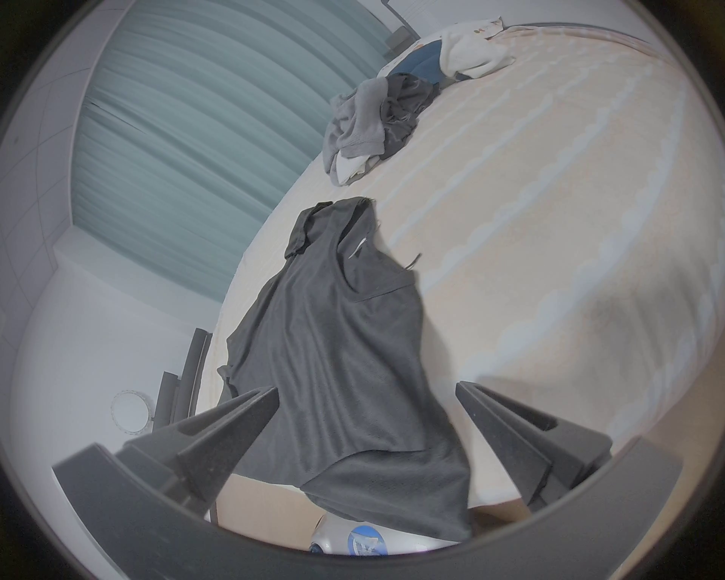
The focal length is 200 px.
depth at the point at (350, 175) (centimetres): 34.7
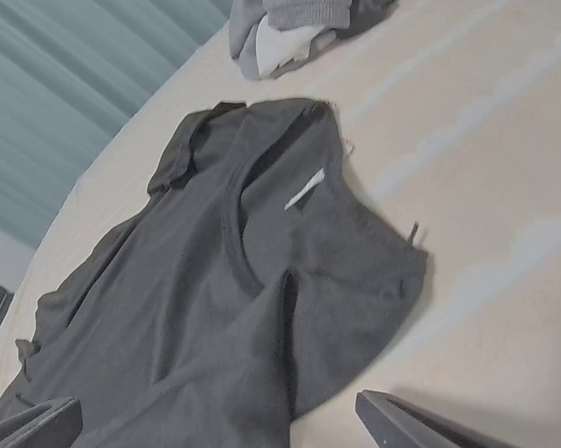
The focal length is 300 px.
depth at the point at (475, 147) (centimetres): 14.1
